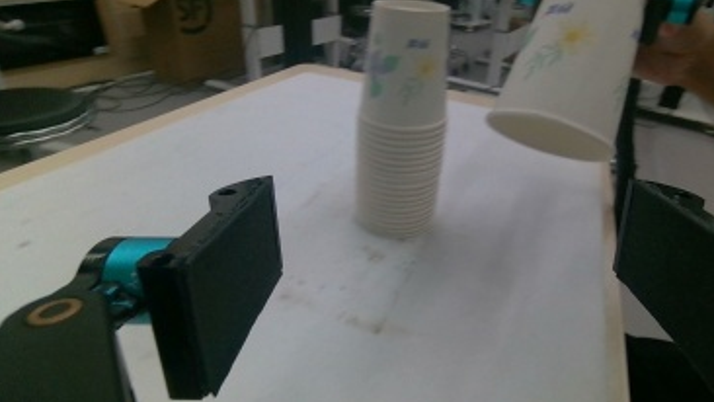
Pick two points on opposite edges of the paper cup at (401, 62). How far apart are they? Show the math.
Actual size ≈ 5.6 cm
Edge pixels: (368, 59), (446, 66)
Apparent size = sqrt((446 - 368)^2 + (66 - 59)^2) = 78 px
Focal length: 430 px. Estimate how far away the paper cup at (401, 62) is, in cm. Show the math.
Depth = focal length * actual size / apparent size = 430 * 5.6 / 78 = 30.9 cm
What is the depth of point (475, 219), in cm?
40.0
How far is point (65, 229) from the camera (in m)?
0.329
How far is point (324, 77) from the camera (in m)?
0.783
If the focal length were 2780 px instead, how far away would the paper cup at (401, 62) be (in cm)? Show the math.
Depth = focal length * actual size / apparent size = 2780 * 5.6 / 78 = 199.6 cm
